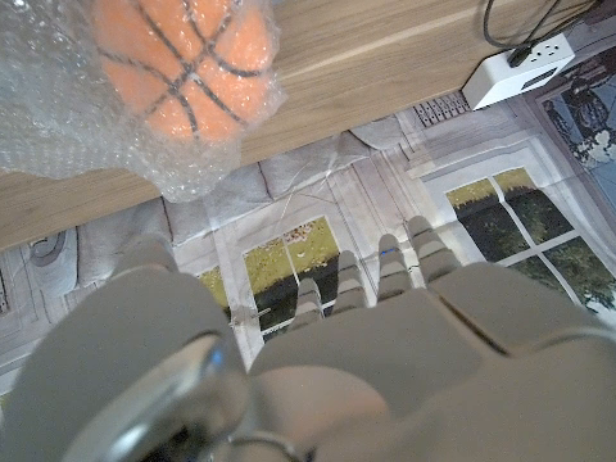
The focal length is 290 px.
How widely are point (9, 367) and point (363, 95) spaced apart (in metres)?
0.737

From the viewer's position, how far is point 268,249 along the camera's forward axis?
47.5 cm

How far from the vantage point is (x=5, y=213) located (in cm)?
41.4

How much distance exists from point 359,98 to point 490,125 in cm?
26.3

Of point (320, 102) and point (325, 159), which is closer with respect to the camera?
point (320, 102)

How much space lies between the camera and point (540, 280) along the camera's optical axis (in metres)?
0.417

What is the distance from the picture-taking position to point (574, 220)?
473 mm

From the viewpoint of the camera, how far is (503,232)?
449mm

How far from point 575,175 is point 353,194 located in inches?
15.59

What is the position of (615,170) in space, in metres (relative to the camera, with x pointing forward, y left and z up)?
(0.510, -0.543, 0.099)

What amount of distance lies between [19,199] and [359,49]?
499 millimetres

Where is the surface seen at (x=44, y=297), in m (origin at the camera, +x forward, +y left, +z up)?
(0.512, 0.478, -0.110)

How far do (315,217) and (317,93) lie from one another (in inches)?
6.82

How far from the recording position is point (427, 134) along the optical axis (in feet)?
1.713

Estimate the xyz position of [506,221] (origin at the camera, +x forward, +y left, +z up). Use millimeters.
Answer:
(458, -316, 14)

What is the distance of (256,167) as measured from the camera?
52.9 centimetres

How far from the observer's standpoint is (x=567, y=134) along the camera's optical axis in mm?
532

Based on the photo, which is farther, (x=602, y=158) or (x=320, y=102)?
(x=602, y=158)

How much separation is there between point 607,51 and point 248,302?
2.477ft

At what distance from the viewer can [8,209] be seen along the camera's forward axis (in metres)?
0.408
